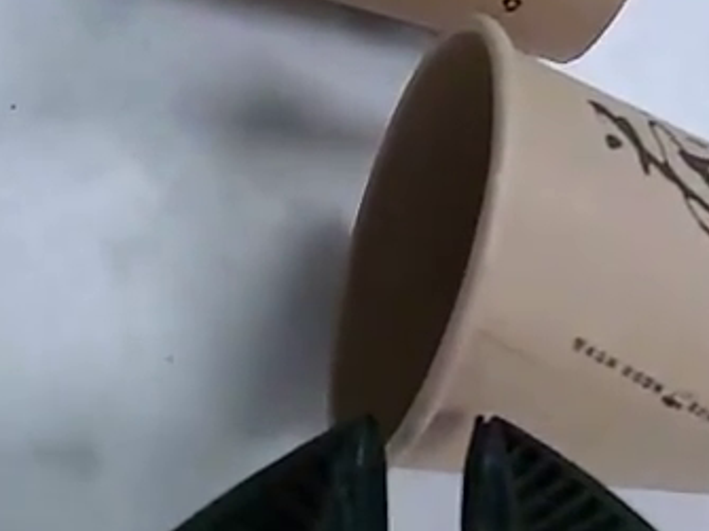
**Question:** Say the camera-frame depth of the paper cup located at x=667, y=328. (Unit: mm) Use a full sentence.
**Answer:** Looking through the camera, the paper cup located at x=667, y=328 is about 125 mm away.

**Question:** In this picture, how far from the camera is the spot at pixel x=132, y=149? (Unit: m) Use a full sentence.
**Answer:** The spot at pixel x=132, y=149 lies at roughly 0.191 m from the camera.

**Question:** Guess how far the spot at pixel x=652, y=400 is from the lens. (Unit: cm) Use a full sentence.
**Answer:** Seen from the camera, the spot at pixel x=652, y=400 lies at a depth of 12.9 cm.

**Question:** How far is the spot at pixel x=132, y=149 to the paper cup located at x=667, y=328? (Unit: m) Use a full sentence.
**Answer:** The estimated distance from the paper cup located at x=667, y=328 to the spot at pixel x=132, y=149 is 0.112 m.

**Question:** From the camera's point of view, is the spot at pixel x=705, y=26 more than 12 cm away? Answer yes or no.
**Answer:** yes

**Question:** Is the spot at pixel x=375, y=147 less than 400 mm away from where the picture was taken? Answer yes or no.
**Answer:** yes

